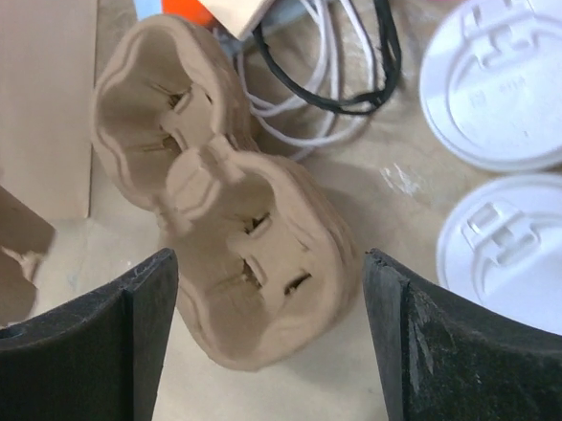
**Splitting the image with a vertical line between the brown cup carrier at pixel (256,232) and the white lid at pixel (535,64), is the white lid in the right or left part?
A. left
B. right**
B.

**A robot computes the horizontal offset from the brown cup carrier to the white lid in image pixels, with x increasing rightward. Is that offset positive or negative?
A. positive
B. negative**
A.

